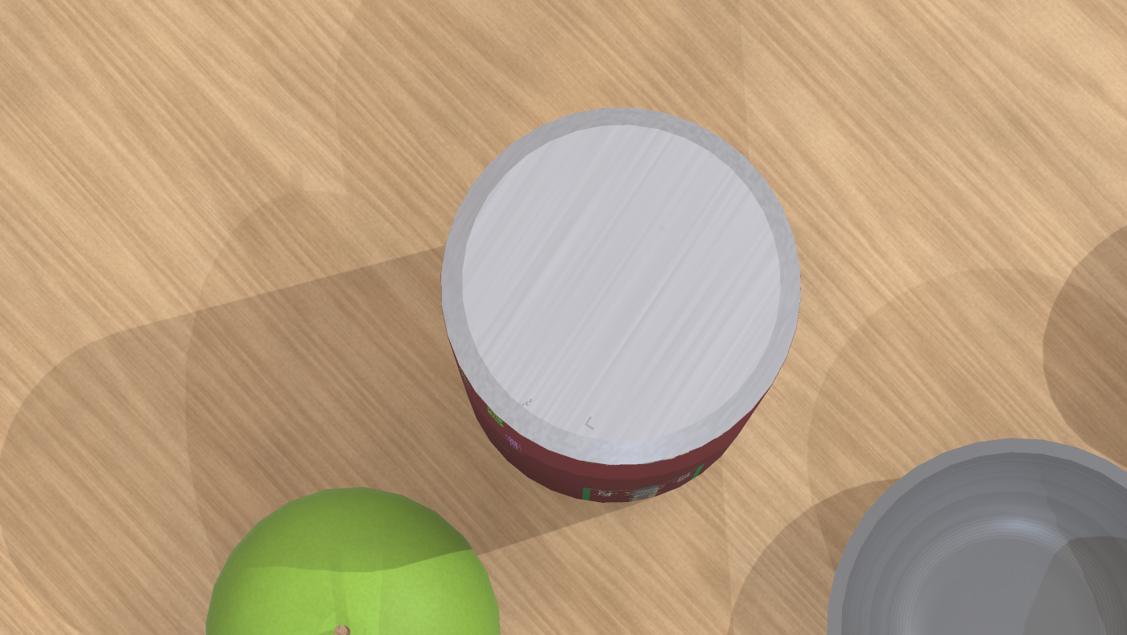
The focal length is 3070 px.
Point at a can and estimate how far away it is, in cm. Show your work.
Location: (618, 300)
Endpoints: (454, 358), (794, 244)
Size in the image = sqrt((794 - 454)**2 + (358 - 244)**2) = 359 px
Real size ~ 6.5 cm
Depth = focal length * real size / size in the image = 3070 * 6.5 / 359 = 55.6 cm
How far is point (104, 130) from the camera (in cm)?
68.5
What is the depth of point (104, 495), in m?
0.68
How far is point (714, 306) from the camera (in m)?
0.56
